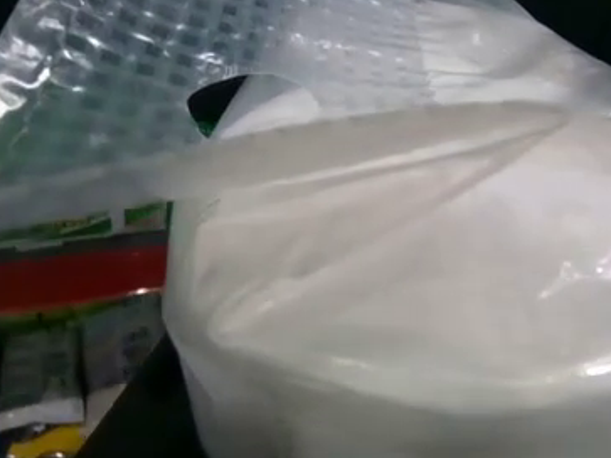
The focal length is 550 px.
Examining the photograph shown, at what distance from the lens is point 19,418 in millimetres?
714

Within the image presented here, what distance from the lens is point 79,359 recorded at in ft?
2.52

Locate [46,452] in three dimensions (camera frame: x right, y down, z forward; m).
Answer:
(-0.320, 0.279, 0.720)

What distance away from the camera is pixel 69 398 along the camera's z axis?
0.73m

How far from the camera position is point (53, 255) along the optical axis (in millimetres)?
422

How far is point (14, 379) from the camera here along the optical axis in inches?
28.96

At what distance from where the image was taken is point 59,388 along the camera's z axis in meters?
0.73

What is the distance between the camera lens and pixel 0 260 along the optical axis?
0.41 meters

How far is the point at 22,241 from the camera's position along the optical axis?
16.13 inches

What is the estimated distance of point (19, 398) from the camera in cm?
72.3
